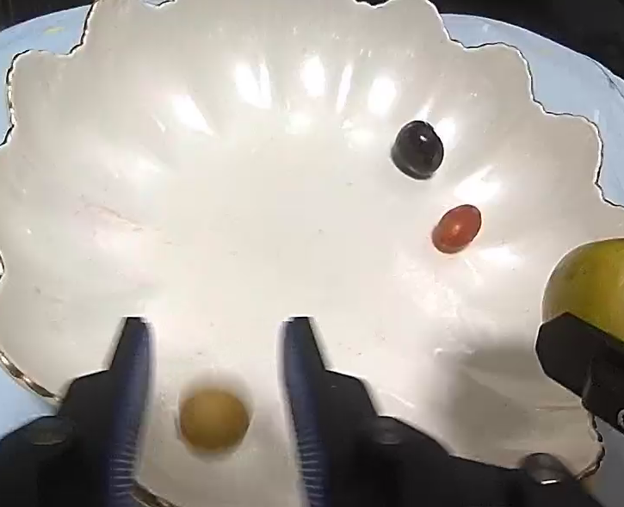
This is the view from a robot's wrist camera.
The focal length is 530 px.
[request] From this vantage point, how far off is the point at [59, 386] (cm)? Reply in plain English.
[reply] Looking through the camera, the point at [59, 386] is about 13.2 cm away.
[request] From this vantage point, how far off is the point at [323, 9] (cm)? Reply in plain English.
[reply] Looking through the camera, the point at [323, 9] is about 27.7 cm away.
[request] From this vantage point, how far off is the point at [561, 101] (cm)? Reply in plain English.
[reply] Looking through the camera, the point at [561, 101] is about 37.1 cm away.
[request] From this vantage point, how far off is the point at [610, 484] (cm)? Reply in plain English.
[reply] Looking through the camera, the point at [610, 484] is about 21.0 cm away.
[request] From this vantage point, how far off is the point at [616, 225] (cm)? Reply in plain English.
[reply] Looking through the camera, the point at [616, 225] is about 22.3 cm away.
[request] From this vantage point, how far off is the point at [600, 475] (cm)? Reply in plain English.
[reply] Looking through the camera, the point at [600, 475] is about 21.2 cm away.
